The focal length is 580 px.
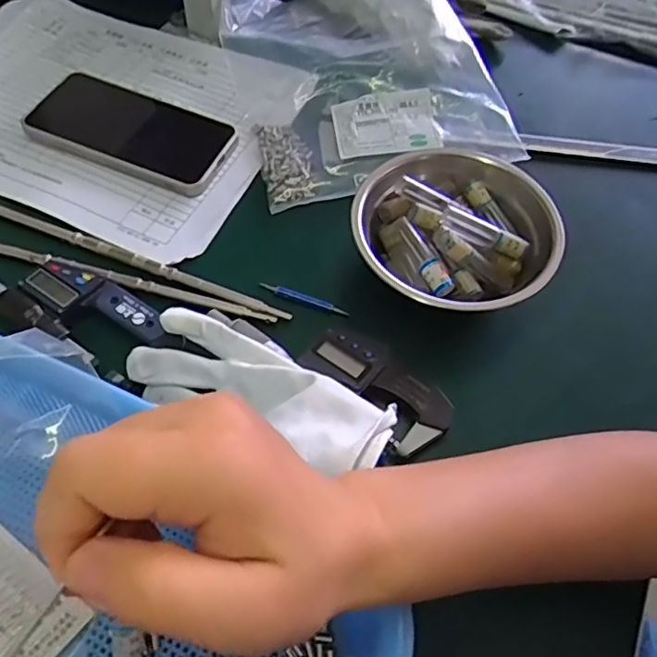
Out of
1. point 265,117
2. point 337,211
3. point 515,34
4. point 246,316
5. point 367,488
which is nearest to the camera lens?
point 367,488

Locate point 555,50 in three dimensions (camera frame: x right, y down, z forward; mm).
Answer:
(213, -261, 542)

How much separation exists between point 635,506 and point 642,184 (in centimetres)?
28.4

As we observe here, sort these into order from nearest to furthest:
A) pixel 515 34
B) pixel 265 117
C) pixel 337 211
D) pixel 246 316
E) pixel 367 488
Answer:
pixel 367 488, pixel 246 316, pixel 337 211, pixel 265 117, pixel 515 34

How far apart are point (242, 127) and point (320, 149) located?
0.225ft

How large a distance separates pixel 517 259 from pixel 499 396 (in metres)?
0.094

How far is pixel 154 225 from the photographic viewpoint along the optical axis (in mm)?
408

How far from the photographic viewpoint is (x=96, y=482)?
14.7 centimetres

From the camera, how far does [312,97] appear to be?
1.546ft

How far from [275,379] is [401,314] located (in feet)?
0.412

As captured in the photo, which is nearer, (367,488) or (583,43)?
(367,488)

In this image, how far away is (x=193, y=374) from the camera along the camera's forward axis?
1.074 ft

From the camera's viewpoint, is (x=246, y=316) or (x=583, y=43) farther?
(x=583, y=43)

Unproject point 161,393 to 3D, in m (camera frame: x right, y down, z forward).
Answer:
(-0.095, 0.037, 0.330)

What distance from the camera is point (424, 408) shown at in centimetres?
33.0

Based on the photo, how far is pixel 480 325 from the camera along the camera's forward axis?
1.259 ft

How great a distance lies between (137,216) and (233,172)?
0.262ft

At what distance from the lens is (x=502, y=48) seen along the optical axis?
539 mm

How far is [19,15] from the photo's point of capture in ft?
1.708

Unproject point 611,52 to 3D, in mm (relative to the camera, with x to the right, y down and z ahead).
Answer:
(260, -254, 532)

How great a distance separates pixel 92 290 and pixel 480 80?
33.5cm

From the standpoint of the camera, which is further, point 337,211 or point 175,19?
point 175,19

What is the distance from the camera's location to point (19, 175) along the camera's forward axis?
42.5 centimetres
